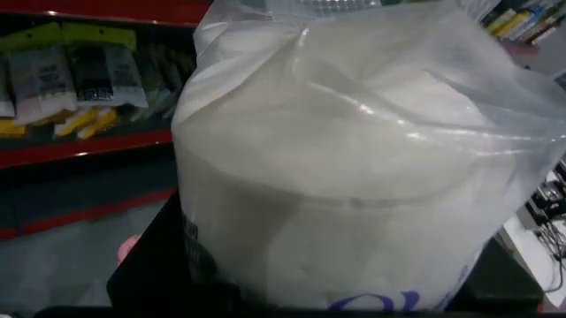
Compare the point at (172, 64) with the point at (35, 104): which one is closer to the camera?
point at (35, 104)
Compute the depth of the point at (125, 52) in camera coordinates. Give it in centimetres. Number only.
76.2
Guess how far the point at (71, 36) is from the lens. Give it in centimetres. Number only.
71.3
